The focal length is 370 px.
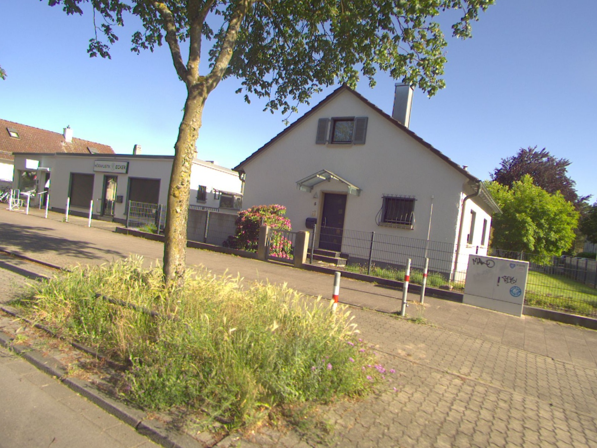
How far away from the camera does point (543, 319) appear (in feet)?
23.2

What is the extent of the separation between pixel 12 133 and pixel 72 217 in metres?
17.2

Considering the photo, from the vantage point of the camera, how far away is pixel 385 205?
12144 millimetres

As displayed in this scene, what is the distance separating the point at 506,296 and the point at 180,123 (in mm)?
6766

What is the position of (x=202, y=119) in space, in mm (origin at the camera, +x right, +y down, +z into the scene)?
(-1250, -1308, 4908)

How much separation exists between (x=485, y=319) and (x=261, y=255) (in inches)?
254

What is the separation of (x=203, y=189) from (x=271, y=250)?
8011 mm

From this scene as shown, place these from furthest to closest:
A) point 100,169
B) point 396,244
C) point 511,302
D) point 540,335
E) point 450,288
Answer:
point 100,169 → point 396,244 → point 450,288 → point 511,302 → point 540,335

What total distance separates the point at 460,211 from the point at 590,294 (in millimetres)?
6666

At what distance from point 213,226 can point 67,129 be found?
30.9 metres

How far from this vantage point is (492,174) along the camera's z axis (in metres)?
43.0

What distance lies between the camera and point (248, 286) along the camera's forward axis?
24.6 ft

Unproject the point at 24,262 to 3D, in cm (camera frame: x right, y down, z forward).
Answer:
(-570, 77, 798)

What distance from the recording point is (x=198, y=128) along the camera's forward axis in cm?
485

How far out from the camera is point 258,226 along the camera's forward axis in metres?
11.6

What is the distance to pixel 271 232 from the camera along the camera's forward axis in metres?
11.0

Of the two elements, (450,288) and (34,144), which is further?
(34,144)

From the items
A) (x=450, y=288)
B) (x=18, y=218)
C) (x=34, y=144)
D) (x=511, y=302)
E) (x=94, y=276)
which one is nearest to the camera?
(x=94, y=276)

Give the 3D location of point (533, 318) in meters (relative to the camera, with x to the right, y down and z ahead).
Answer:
(4.72, 1.83, 7.10)

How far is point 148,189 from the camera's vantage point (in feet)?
62.2

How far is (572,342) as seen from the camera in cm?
577

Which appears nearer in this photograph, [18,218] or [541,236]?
[18,218]

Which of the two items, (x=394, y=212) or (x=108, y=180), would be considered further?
(x=108, y=180)
